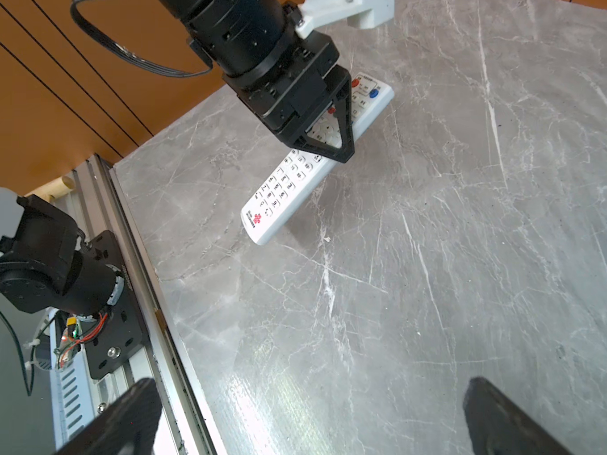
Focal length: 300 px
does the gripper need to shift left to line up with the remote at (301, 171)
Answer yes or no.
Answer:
yes
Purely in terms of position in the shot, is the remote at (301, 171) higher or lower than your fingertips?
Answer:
higher
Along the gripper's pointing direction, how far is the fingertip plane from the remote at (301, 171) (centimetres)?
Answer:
21.3 centimetres
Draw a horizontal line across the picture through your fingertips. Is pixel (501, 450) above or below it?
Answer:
below
